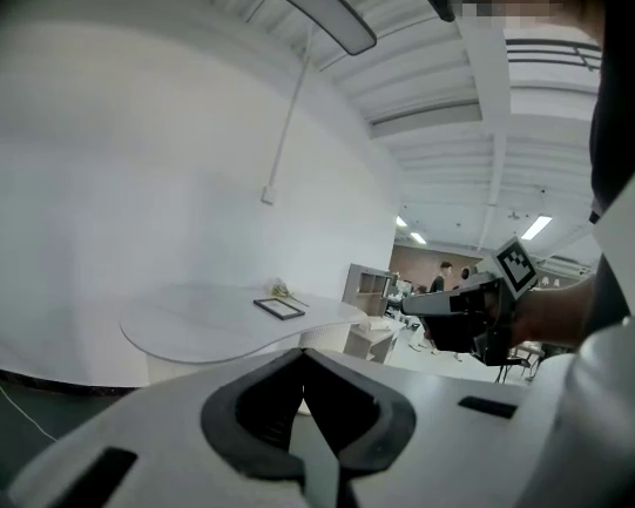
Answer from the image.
In this picture, how far from the camera is the point at 169,212? A rough figure will do. Tell me briefly.
Answer: Estimated at 67 cm.
please estimate depth for the point at 389,162
A rough figure will do. Tell me briefly.
Answer: The point at 389,162 sits about 212 cm away.
Assess if the point at 294,116 is at a larger distance from the camera than the point at 164,171. Yes or no?
Answer: Yes
How far from the point at 164,171 is the point at 294,116? A rough figure will do. Tell me briefly.
Answer: I'd say 90 cm.
What's the camera depth reading for the point at 175,263? A rough figure will do. Tell me briefly.
Answer: Somewhere near 72 cm.
Tell me if the point at 419,276 is beyond 220 cm from the camera. Yes or no?
Answer: Yes
Depth reading at the point at 188,148? A rough figure will do. Tell me briefly.
Answer: Approximately 67 cm.
Please estimate how far the point at 389,162 lies from the point at 419,276. A rough figure will do. Tell me briefly.
Answer: Roughly 427 cm in a straight line.
